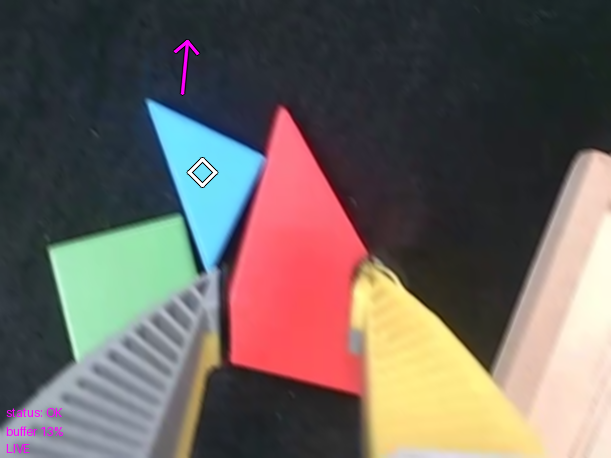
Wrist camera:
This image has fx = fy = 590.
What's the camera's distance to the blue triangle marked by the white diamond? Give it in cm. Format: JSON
{"result_cm": 15.2}
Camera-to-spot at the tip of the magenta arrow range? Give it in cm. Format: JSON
{"result_cm": 15.8}
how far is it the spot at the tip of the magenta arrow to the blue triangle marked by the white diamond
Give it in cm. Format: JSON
{"result_cm": 3.7}
